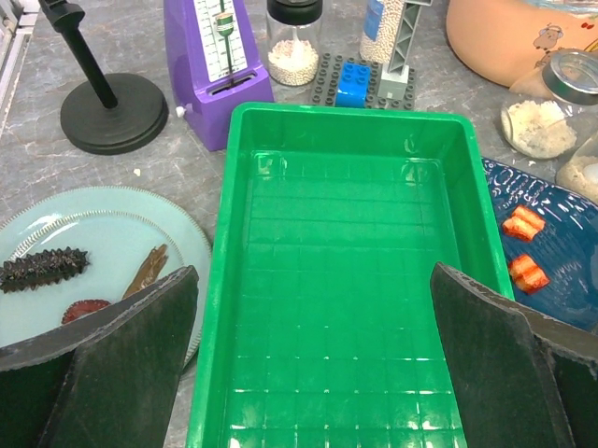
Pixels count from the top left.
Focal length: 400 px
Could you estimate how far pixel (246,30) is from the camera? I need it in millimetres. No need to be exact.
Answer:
The depth of pixel (246,30) is 392 millimetres.
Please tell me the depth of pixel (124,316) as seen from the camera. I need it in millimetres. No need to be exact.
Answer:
Pixel (124,316) lies at roughly 97 millimetres from the camera.
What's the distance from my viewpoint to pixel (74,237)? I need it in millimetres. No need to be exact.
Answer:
From the lens, pixel (74,237) is about 390 millimetres away.
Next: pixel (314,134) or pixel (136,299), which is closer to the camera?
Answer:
Of pixel (314,134) and pixel (136,299), nearest the camera position is pixel (136,299).
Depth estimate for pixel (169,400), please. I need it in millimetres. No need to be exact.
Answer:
The estimated depth of pixel (169,400) from the camera is 121 millimetres.
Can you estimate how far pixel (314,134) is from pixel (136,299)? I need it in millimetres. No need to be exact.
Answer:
A string stretched from pixel (136,299) to pixel (314,134) would measure 348 millimetres.
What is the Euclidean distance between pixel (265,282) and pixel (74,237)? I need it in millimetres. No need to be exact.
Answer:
The vector from pixel (265,282) to pixel (74,237) has a length of 187 millimetres.
